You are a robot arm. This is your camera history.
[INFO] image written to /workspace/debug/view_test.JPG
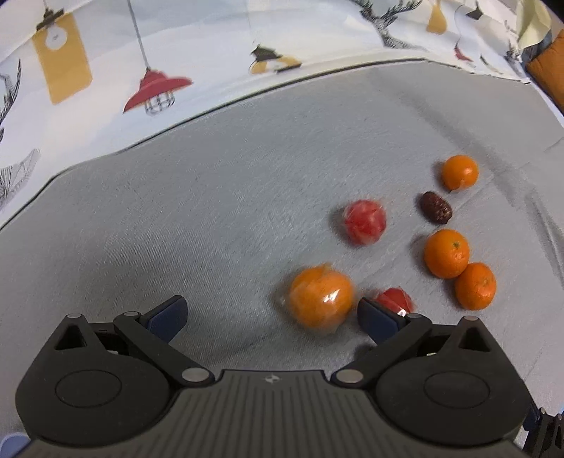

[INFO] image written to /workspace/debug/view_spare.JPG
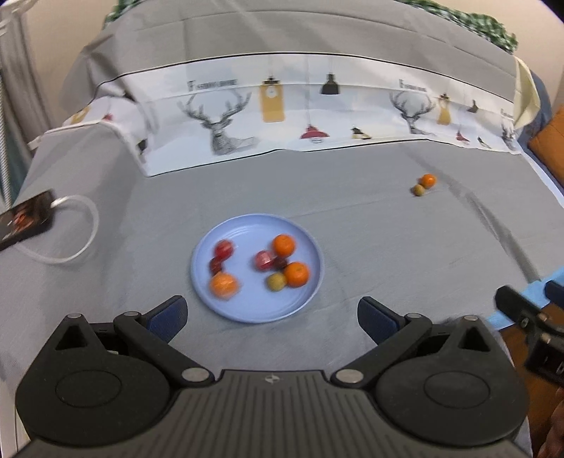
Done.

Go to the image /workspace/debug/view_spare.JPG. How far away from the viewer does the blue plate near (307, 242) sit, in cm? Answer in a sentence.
Along the camera's viewing axis, the blue plate near (307, 242) is 42.6 centimetres out.
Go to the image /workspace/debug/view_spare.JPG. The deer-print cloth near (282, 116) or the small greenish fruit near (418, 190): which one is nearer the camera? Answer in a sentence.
Out of the deer-print cloth near (282, 116) and the small greenish fruit near (418, 190), closest to the camera is the small greenish fruit.
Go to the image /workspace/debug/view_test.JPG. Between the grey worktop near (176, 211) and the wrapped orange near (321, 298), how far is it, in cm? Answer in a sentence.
Between the wrapped orange near (321, 298) and the grey worktop near (176, 211), the distance is 11.9 centimetres.
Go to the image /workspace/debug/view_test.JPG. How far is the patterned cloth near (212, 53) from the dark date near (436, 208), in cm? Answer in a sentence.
Measured point to point, the patterned cloth near (212, 53) and the dark date near (436, 208) are 29.1 centimetres apart.
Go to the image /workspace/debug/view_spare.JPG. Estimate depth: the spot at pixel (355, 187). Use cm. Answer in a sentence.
The camera is separated from the spot at pixel (355, 187) by 54.7 centimetres.
